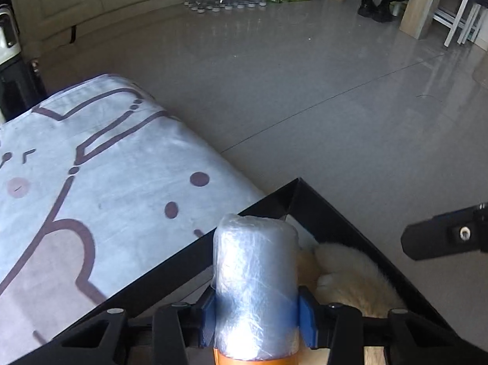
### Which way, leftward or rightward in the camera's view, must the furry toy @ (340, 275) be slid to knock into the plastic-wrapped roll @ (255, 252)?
leftward

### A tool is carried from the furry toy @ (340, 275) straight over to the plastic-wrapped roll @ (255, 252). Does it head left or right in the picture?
left

